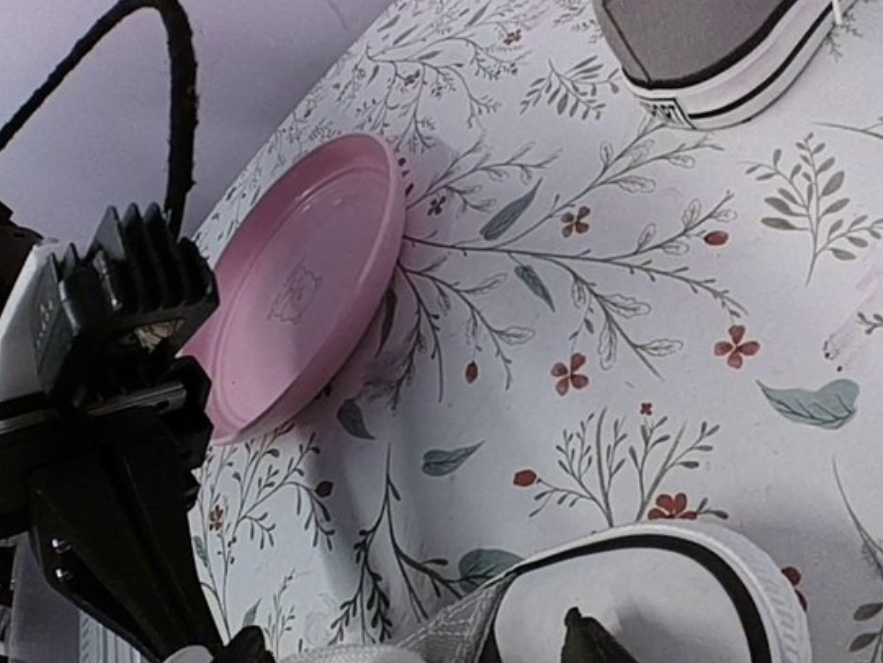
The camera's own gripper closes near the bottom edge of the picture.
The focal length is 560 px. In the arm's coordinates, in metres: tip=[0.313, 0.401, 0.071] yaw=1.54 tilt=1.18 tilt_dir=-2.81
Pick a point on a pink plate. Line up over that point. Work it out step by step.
Pink plate: pixel (304, 269)
Going straight down, the gripper lands at: (517, 656)
Error right in the image ≈ -0.131 m
Error up in the image ≈ 0.223 m
Image right, in the arm's axes = (cos(yaw), sin(yaw)) = (cos(1.54), sin(1.54)) = (0.031, 1.000)
Image up, in the arm's axes = (-sin(yaw), cos(yaw)) = (-1.000, 0.031)
Move = error right × image right + error up × image up = -0.131 × (0.031, 1.000) + 0.223 × (-1.000, 0.031) = (-0.227, -0.124) m
New position = tip + move = (0.313, 0.401) + (-0.227, -0.124) = (0.086, 0.277) m
Length of the move = √((-0.227)² + (-0.124)²) = 0.259 m
Lined up to begin with (within 0.02 m)? 0.259 ≥ 0.02, so no
